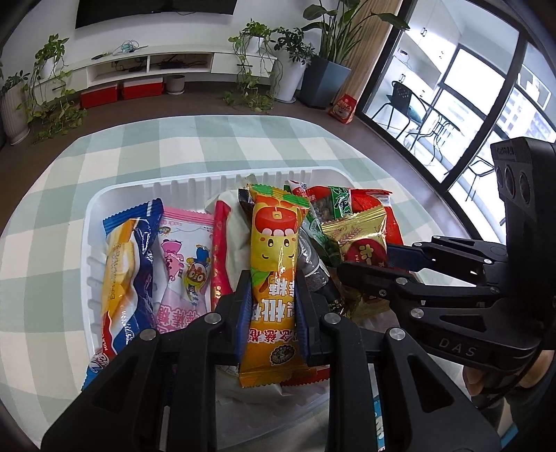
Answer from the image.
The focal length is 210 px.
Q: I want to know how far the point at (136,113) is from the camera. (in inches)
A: Looks like 50.4 in.
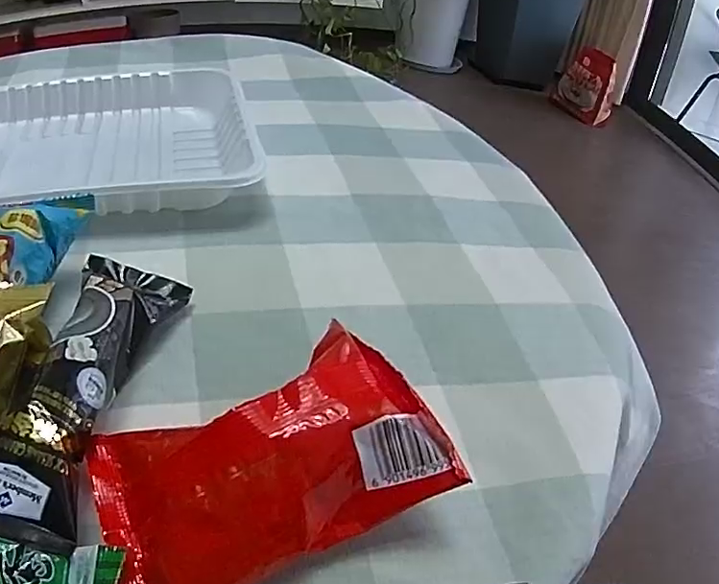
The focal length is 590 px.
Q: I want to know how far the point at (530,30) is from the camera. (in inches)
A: Looks like 79.0 in.
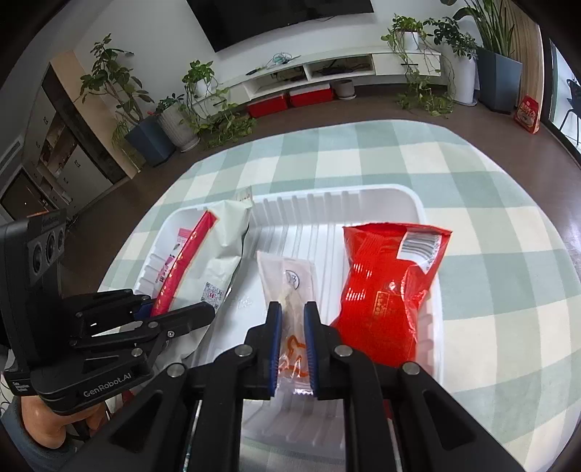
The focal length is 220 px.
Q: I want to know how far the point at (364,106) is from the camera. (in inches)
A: Looks like 50.6 in.
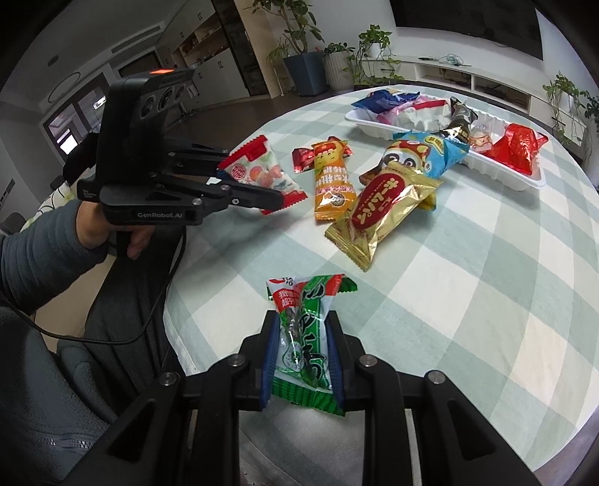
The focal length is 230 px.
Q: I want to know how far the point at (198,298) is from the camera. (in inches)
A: Looks like 7.1 in.
